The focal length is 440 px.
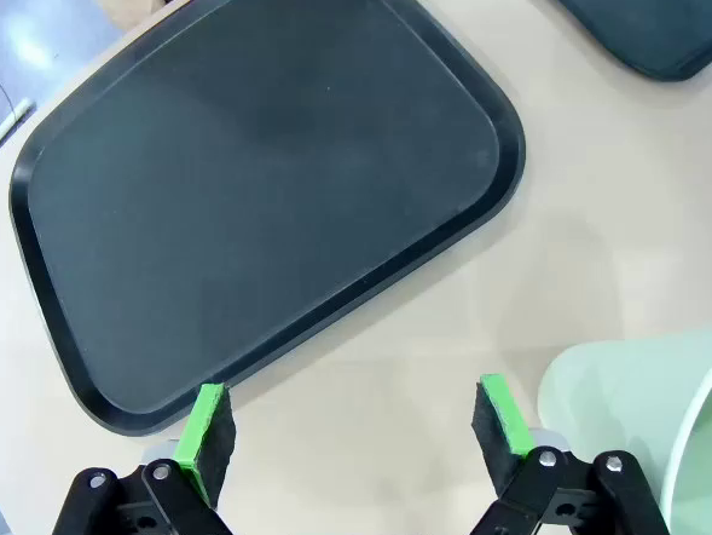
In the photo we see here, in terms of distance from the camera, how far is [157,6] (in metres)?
0.41

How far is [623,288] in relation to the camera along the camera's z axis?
9.52 inches

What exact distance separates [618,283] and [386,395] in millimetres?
161

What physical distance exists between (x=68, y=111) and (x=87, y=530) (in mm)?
343

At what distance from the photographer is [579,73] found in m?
0.26

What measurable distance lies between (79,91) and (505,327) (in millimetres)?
365

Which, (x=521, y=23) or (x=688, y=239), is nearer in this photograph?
(x=688, y=239)

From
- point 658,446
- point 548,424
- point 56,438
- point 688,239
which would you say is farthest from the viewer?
point 56,438

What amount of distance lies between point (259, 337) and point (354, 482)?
0.11 m

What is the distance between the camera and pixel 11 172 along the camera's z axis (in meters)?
0.28

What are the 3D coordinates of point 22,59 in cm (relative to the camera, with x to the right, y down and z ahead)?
(-152.3, -95.2, 141.6)

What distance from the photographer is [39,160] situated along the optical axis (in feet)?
0.96

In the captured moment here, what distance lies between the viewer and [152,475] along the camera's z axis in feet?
0.29

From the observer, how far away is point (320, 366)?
0.835 feet

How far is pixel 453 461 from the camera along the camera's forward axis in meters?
0.24

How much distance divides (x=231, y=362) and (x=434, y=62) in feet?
0.77

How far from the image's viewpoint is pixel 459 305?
0.25m

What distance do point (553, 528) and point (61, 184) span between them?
17.05 inches

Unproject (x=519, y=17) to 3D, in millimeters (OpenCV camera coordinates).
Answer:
(121, -184, 271)

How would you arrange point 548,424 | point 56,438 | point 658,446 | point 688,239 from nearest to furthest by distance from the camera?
point 658,446, point 548,424, point 688,239, point 56,438

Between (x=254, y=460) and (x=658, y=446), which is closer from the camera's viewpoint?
(x=658, y=446)

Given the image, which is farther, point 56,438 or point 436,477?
point 56,438

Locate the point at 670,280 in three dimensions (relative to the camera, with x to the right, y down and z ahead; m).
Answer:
(0.209, 0.008, 0.239)
